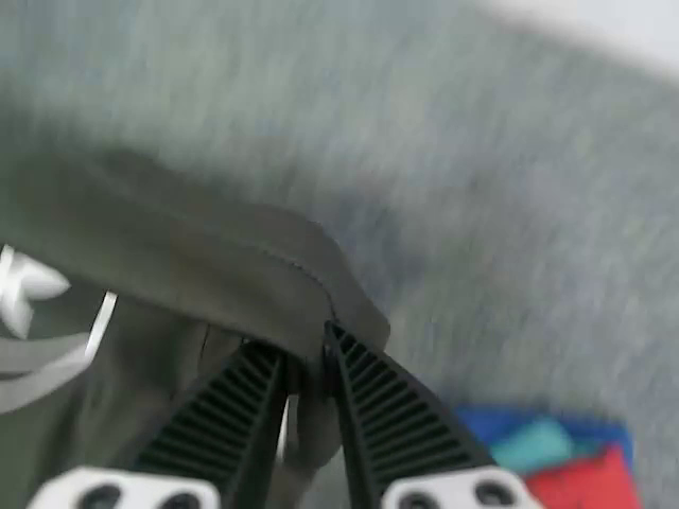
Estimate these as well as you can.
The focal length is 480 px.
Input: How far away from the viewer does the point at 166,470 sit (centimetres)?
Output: around 7.8 cm
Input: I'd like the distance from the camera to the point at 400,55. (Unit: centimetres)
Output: around 30.5 cm
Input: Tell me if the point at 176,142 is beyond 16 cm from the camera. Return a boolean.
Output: true
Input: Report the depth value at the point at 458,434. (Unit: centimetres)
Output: around 8.8 cm
